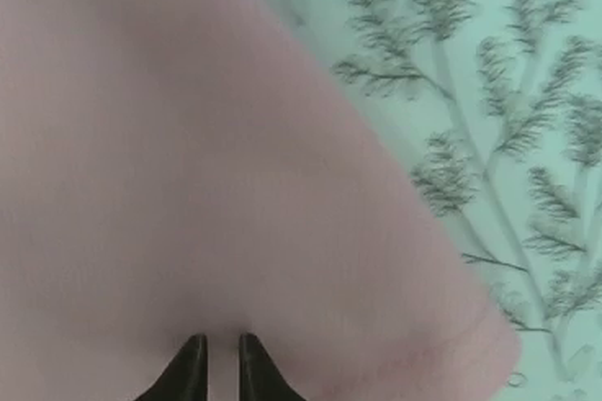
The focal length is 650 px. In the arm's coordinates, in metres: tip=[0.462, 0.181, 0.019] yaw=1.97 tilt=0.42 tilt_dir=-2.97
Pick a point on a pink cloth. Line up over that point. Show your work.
Pink cloth: pixel (22, 149)
Spot straight below the gripper: (221, 345)
Offset right in the image ≈ -0.040 m
Offset up in the image ≈ 0.047 m
Image right, in the arm's axes = (cos(yaw), sin(yaw)) = (cos(1.97), sin(1.97)) = (-0.389, 0.921)
Image up, in the arm's axes = (-sin(yaw), cos(yaw)) = (-0.921, -0.389)
Move = offset right × image right + offset up × image up = -0.040 × (-0.389, 0.921) + 0.047 × (-0.921, -0.389) = (-0.028, -0.055) m
Goal = tip + move = (0.462, 0.181) + (-0.028, -0.055) = (0.434, 0.126) m
Length of the move = √((-0.028)² + (-0.055)²) = 0.062 m
Already lined up (within 0.02 m)? 0.062 ≥ 0.02, so no
